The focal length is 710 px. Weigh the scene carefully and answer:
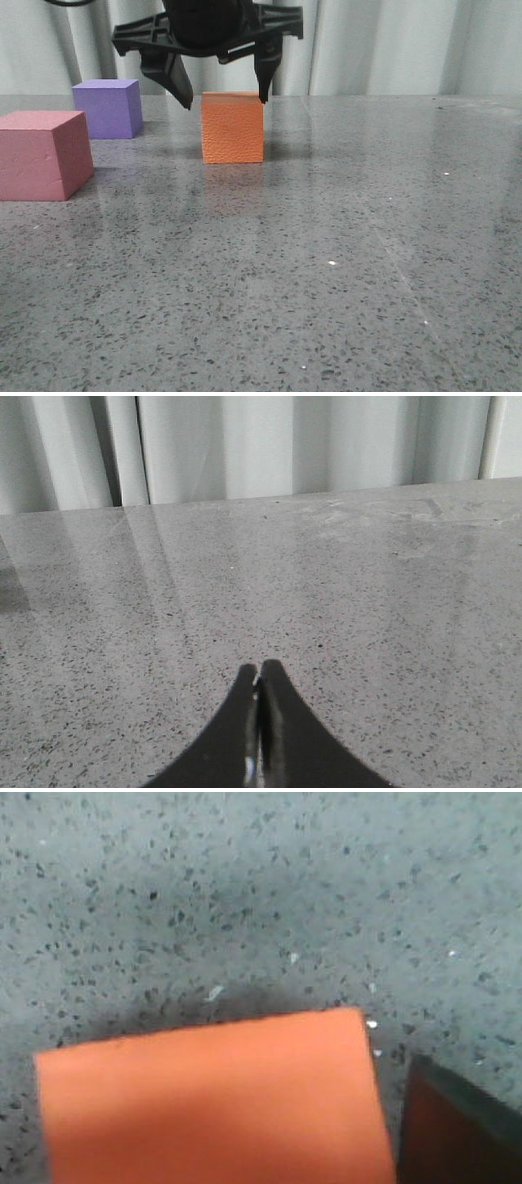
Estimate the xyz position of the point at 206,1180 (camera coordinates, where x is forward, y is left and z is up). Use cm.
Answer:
(11.9, 0.9, -3.2)

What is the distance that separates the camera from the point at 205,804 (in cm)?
20.4

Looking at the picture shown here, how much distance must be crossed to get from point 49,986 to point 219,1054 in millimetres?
75

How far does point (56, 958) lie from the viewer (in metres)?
0.18

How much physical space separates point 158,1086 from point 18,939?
8.3 cm

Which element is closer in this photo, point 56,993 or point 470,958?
point 56,993

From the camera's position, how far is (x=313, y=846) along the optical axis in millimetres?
207

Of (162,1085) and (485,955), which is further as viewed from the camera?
(485,955)

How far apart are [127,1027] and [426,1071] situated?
0.305ft

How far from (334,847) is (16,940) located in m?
0.10

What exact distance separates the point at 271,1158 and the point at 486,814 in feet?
0.47

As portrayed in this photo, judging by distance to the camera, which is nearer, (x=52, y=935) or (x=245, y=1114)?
(x=245, y=1114)

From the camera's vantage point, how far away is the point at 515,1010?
0.21 metres

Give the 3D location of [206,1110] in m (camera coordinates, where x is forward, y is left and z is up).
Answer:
(0.122, 0.009, -0.021)

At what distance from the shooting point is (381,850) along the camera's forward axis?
21.1 centimetres

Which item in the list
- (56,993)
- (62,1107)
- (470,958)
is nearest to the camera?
(62,1107)

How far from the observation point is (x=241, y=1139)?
0.12 metres

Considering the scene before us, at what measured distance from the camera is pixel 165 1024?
0.18 m

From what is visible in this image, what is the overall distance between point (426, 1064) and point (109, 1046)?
5.2 centimetres

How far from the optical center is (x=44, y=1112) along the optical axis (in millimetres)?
116

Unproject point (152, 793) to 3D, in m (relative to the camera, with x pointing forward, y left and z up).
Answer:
(0.201, 0.031, 0.057)

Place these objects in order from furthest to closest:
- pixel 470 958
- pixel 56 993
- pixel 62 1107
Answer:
pixel 470 958 > pixel 56 993 > pixel 62 1107

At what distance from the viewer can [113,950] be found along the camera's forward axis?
0.19 metres
